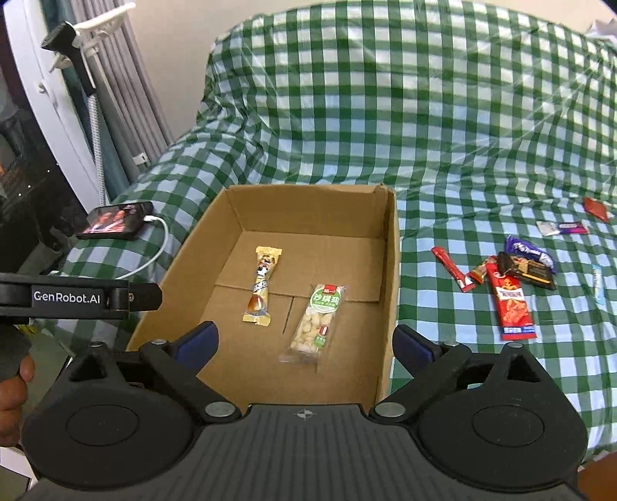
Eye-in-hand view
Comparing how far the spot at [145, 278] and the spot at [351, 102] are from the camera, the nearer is the spot at [145, 278].
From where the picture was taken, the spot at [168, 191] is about 45.8 cm away.
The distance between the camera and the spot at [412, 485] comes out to 3.4 cm.
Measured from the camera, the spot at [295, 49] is 54.2 cm away.
